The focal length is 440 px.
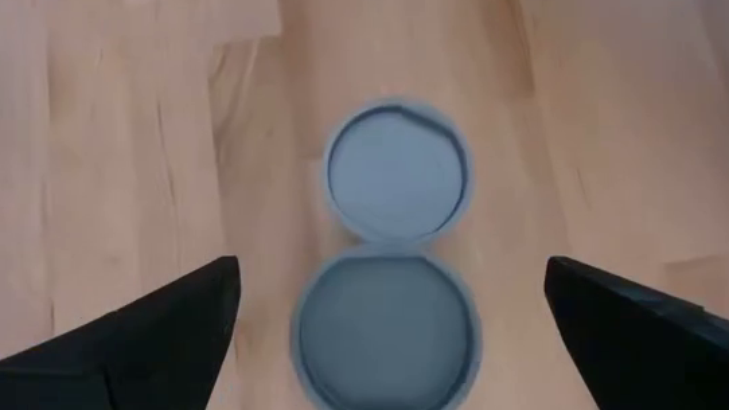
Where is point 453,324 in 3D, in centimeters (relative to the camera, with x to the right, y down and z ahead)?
(3.0, 4.1, 14.9)

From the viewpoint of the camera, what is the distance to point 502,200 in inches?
9.40

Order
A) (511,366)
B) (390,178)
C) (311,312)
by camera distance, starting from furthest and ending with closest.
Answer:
1. (511,366)
2. (390,178)
3. (311,312)

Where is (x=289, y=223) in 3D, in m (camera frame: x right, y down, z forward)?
(-0.040, 0.010, 0.234)

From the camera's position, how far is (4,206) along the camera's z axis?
9.14 inches

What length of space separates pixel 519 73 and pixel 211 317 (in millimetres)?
226

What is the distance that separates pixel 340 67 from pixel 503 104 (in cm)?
9.5

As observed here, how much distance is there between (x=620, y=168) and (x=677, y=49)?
0.08 m

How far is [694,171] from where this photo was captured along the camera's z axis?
0.798 feet

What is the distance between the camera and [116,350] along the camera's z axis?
0.200 feet

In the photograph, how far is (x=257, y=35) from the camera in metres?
0.25

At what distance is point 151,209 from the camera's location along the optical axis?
23.4 centimetres

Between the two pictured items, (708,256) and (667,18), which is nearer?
(708,256)

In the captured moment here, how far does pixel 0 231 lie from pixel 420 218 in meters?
0.22

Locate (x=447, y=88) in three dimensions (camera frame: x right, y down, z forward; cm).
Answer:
(4.7, -6.7, 24.9)

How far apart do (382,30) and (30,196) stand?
217 mm

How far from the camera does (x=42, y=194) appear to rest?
234mm

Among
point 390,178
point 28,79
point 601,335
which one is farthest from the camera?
point 28,79

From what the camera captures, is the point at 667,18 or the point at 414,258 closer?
the point at 414,258

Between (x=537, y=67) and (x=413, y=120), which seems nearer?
(x=413, y=120)

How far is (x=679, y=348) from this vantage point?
0.230ft

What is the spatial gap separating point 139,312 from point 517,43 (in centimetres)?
24.9

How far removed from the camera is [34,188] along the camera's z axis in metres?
0.23
